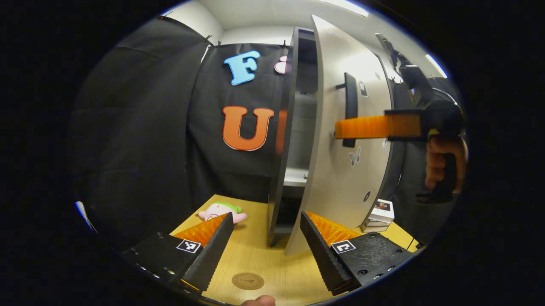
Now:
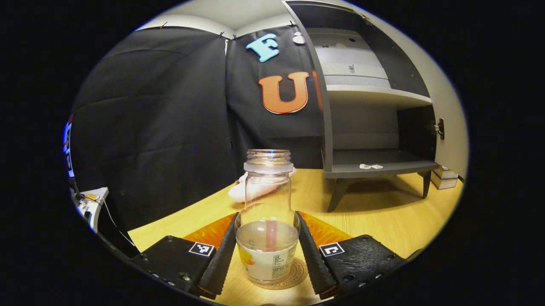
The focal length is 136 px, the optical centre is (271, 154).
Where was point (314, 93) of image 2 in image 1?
[274, 135]
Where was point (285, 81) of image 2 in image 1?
[249, 116]
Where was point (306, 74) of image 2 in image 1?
[272, 112]
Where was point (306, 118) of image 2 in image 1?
[260, 158]
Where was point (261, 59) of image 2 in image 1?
[233, 82]
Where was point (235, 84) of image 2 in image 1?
[199, 105]
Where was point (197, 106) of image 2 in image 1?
[157, 127]
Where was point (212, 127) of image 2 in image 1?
[170, 150]
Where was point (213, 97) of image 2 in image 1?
[175, 117]
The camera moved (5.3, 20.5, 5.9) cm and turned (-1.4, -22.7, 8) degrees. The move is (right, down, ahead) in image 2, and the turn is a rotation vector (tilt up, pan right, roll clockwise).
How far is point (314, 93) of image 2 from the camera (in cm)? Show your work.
Match in image 1: (274, 135)
Lens distortion: too large to triangulate
Depth by eye ≈ 61.6 cm
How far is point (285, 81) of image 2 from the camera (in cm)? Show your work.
Match in image 1: (249, 116)
Lens distortion: too large to triangulate
Depth by eye ≈ 66.3 cm
